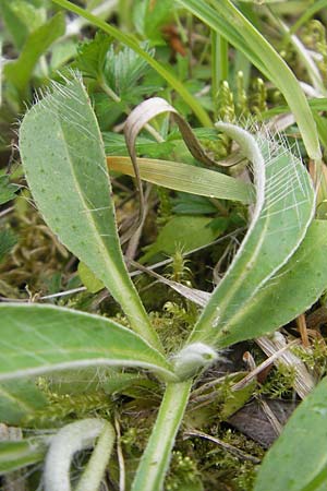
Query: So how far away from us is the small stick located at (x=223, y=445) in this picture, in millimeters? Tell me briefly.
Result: Roughly 162 mm from the viewpoint.
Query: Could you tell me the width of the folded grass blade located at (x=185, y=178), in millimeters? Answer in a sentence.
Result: It measures about 5 mm.
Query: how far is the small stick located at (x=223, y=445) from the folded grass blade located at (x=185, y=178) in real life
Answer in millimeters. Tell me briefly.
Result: Just about 49 mm.
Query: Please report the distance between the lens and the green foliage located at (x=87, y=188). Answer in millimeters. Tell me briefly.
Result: About 173 mm from the camera.
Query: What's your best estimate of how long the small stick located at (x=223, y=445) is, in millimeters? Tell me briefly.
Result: Probably 12 mm.
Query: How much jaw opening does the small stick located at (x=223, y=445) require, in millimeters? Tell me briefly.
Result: Probably around 1 mm.
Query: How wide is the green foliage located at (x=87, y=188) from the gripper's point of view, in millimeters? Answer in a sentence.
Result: I'd say 12 mm.
